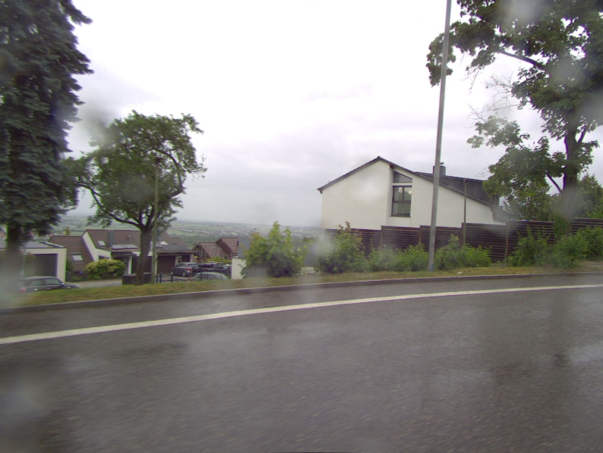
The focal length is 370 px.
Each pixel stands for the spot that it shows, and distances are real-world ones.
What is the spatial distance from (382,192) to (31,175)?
20.6m

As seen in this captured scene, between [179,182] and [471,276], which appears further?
[179,182]

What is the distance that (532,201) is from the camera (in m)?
46.2

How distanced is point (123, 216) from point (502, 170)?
15841 mm

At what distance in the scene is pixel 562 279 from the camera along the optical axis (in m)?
9.45

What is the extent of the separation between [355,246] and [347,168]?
1782 centimetres

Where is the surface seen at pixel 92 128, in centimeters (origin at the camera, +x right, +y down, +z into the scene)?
(-895, -405, 1633)

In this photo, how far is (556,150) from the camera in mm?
12412

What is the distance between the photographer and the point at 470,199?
23.5m

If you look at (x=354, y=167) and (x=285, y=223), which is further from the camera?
(x=354, y=167)

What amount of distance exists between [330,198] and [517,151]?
16.8m

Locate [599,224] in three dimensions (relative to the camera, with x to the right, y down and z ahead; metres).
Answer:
(13.78, -0.08, 16.60)

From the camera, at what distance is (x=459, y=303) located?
21.0 ft

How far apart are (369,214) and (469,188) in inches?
296

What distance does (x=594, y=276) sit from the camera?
1001 centimetres

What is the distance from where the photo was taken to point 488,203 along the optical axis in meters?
22.9

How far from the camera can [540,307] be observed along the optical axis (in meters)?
6.28

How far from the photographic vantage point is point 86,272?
120 ft

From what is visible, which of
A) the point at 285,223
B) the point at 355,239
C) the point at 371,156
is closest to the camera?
the point at 285,223

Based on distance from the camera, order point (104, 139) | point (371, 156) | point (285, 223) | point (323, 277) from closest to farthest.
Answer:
point (323, 277), point (285, 223), point (104, 139), point (371, 156)

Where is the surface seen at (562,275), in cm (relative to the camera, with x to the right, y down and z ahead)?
(734, 132, 1016)

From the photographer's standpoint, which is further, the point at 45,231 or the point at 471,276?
the point at 45,231

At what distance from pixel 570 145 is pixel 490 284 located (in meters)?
8.45
